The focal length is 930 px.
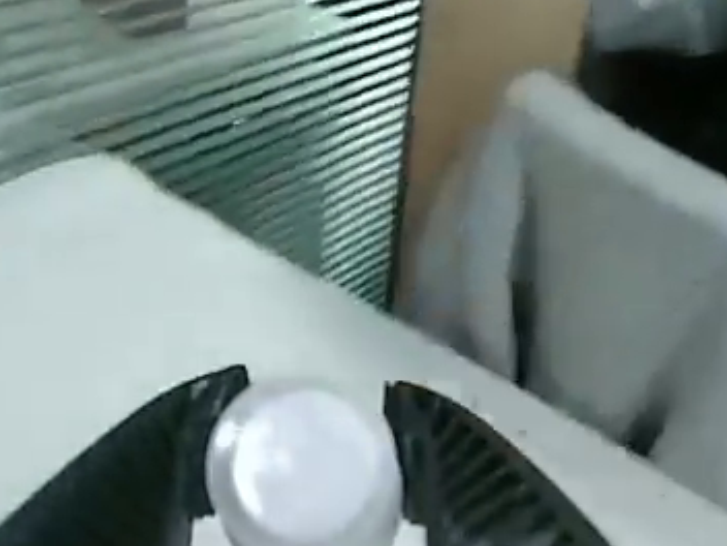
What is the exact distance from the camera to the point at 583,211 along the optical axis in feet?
1.828

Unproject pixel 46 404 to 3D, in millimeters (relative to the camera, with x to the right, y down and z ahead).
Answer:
(-201, 83, 589)

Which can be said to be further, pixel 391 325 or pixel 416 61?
pixel 416 61

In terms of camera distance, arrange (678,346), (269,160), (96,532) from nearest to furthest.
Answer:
1. (96,532)
2. (678,346)
3. (269,160)

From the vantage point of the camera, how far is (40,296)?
0.673m

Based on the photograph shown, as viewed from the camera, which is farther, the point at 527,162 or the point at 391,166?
the point at 391,166

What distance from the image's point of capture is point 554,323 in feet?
1.996

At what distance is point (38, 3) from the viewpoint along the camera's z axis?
791 millimetres

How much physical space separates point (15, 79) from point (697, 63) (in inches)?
22.83

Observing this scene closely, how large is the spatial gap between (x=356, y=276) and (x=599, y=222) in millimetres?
834

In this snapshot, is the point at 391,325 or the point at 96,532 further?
the point at 391,325

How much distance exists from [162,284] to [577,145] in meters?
0.325

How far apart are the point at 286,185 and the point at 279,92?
0.128 metres

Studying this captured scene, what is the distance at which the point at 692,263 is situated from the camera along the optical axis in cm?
51.2

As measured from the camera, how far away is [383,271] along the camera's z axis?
1424mm

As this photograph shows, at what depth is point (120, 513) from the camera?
0.101 metres

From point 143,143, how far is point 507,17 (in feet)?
1.571

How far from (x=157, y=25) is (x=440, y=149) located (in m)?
0.434

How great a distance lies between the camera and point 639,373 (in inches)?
22.45

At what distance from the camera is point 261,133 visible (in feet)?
3.548

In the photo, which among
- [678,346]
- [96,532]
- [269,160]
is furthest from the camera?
[269,160]

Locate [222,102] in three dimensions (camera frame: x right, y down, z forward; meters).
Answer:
(-0.155, -0.187, 1.012)

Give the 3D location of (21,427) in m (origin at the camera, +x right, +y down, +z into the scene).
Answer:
(-0.210, 0.095, 0.574)
